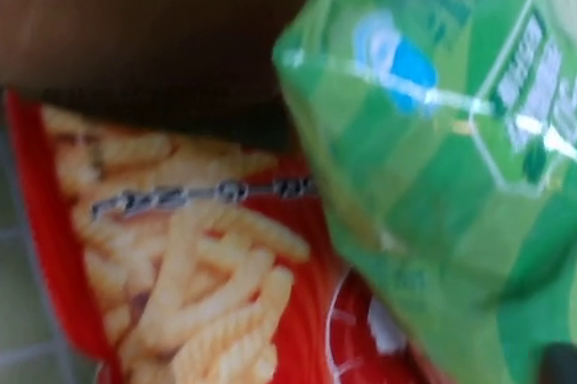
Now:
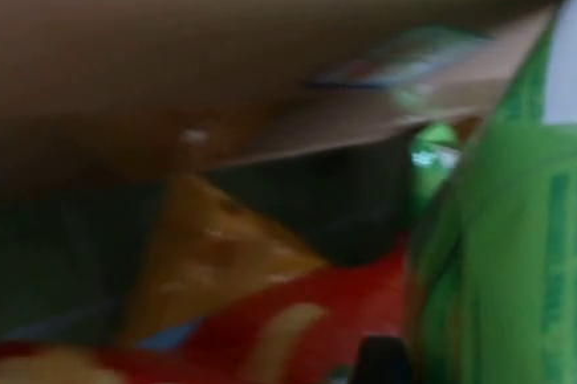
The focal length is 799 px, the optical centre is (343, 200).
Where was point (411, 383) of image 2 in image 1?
on the gripper
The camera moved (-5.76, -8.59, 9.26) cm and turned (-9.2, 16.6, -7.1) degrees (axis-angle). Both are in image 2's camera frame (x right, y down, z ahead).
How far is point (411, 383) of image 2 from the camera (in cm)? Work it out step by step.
Same point in image 1: it moves with the camera, so can't triangulate
Estimated depth ~ 9.8 cm
